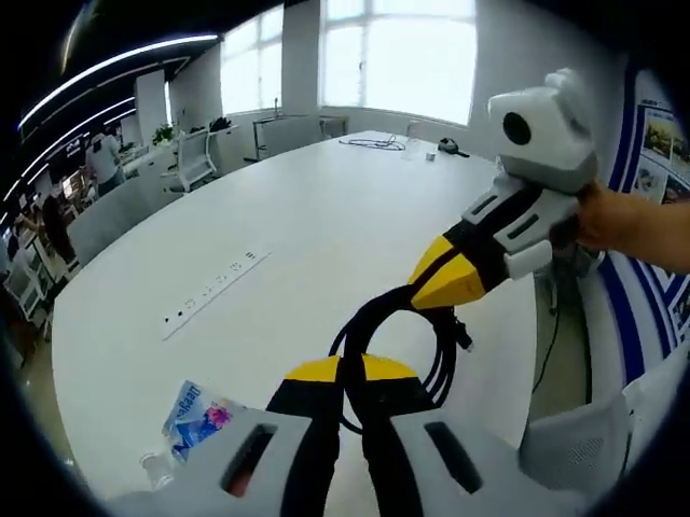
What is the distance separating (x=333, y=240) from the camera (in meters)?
0.505

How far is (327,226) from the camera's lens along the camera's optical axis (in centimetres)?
54.9

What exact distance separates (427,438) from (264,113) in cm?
370.7

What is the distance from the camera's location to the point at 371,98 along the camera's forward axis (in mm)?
2017

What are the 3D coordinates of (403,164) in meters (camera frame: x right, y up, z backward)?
(0.245, 0.431, -0.989)

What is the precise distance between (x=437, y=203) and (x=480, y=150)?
162.7 cm

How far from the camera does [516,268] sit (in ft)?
0.344

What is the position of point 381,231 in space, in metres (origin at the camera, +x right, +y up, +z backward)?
(0.071, 0.060, -0.544)

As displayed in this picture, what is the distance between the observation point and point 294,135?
1406 millimetres

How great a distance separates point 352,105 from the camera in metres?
2.160

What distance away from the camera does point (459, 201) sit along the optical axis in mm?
706

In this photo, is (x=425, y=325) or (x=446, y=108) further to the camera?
(x=446, y=108)

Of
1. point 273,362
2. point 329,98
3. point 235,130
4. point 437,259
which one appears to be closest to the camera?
point 437,259

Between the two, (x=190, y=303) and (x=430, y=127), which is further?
(x=430, y=127)

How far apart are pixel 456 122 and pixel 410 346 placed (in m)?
2.214

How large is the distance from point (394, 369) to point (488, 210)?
4.87 inches

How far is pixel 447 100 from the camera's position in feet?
5.421
